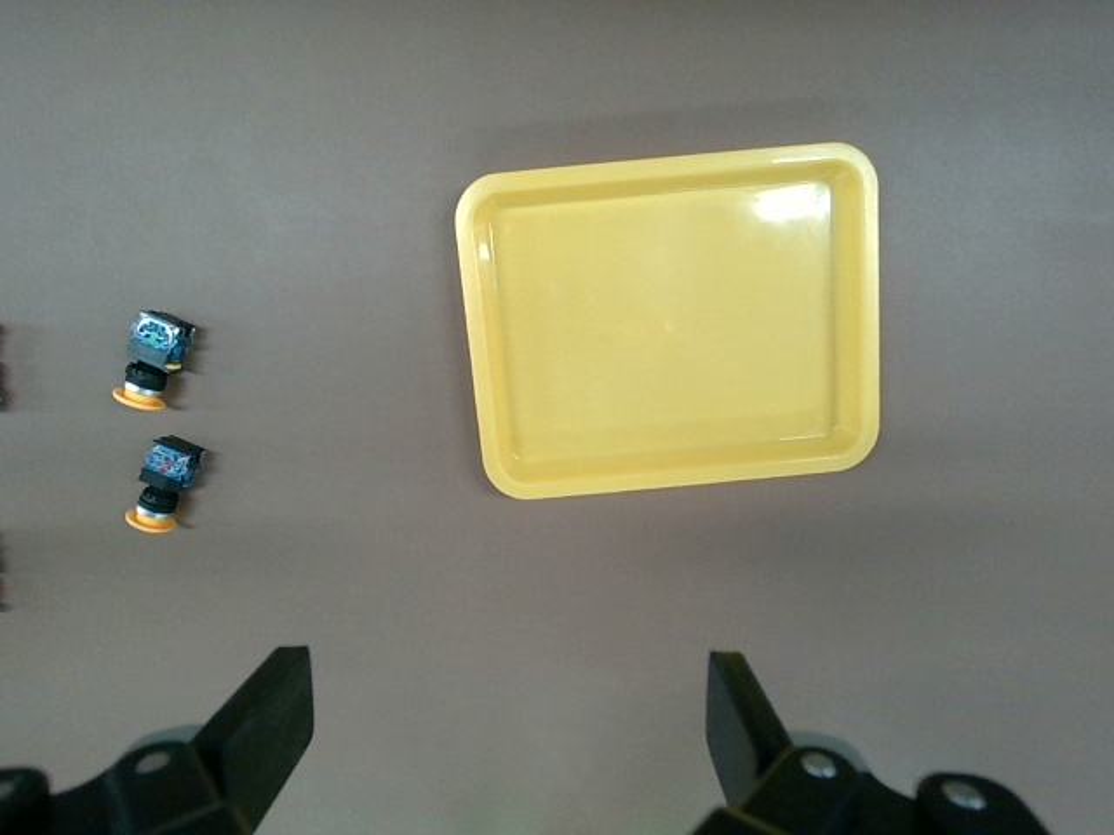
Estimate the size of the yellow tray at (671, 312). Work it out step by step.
Physical span ≈ 33.5 cm
Edges: (468, 340), (875, 303)
Span in pixels = √((875 - 468)² + (340 - 303)²) = 409 px
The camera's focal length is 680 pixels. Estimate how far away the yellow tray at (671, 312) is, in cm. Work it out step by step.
Distance = focal length × physical span / span in pixels = 680 × 33.5 / 409 = 55.7 cm
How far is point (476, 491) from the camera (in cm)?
59.5
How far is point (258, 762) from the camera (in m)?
0.122
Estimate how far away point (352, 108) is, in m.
0.535
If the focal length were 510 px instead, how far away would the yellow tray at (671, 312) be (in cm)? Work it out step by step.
Distance = focal length × physical span / span in pixels = 510 × 33.5 / 409 = 41.8 cm
